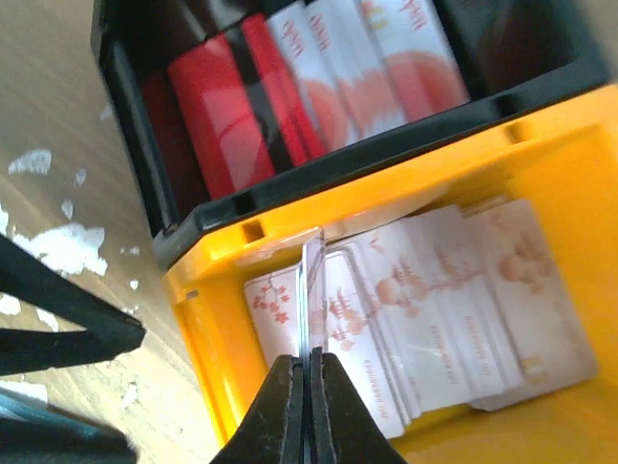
> Which of these is closer to the viewer: pixel <164, 162> or pixel <213, 210>?
pixel <213, 210>
> Is the distance from the camera to pixel <505, 50> greater than the distance to pixel <239, 121>? True or false?
false
> Is it pixel <570, 337> or pixel <36, 357> that's closer to the camera?
pixel <36, 357>
> From pixel <582, 397>, how far is pixel <164, 162> in centimeters? Number only.
20.3
> Let me know the depth of pixel <582, 397>. [centimeters] Number only.
17.0
